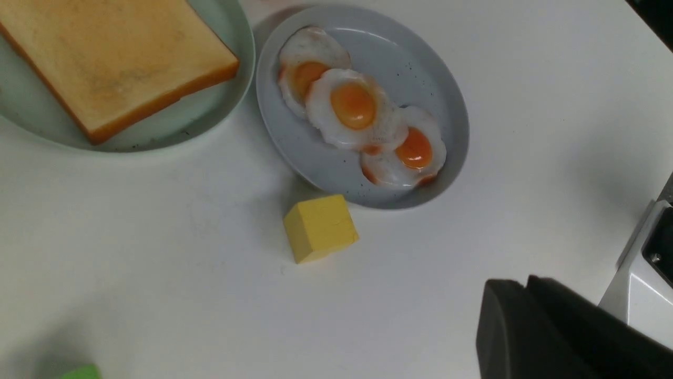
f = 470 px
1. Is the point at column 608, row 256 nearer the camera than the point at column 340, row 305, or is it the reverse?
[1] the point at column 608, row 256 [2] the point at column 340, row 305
2
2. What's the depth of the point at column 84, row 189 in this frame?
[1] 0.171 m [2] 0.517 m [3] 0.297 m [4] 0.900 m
3
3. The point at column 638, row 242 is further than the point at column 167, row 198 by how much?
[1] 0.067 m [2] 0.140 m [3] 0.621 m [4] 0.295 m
2
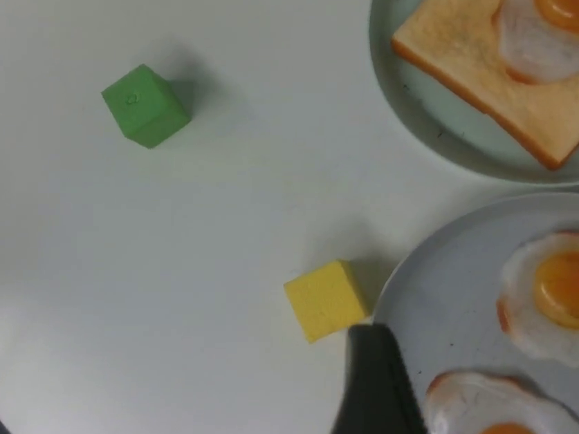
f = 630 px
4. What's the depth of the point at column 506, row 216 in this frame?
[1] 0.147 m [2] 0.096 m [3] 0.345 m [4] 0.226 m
3
